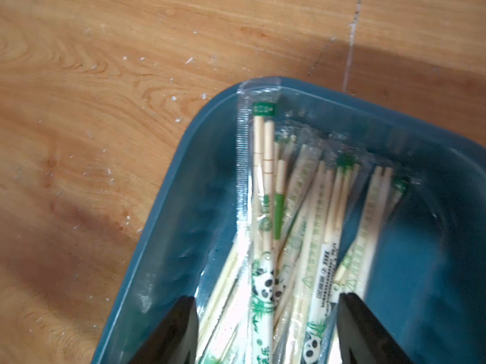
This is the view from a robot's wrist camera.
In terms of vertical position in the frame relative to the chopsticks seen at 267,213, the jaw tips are further down.
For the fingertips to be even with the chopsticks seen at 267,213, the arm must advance 0.07 m.
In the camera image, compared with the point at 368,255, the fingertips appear lower.
